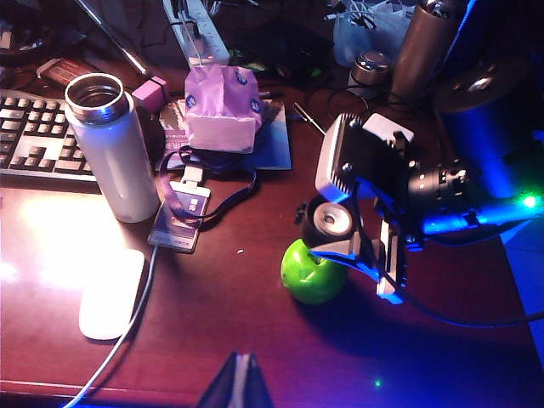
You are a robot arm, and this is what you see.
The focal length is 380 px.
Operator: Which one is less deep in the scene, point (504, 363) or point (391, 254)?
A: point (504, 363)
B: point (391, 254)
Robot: B
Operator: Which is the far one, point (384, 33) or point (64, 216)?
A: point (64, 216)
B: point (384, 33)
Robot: B
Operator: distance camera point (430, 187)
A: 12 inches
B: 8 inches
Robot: A
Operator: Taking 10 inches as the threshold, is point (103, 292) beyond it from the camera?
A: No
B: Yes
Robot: B
